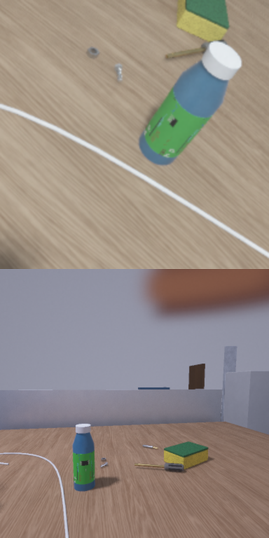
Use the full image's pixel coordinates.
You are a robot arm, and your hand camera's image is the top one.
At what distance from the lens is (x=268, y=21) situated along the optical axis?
69.7 cm

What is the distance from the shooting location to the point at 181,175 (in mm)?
383

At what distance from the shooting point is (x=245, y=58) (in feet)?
1.868

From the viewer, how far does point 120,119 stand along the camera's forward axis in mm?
394

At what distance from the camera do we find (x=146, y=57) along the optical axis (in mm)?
472

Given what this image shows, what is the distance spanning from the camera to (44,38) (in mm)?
422

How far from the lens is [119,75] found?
42.3 centimetres
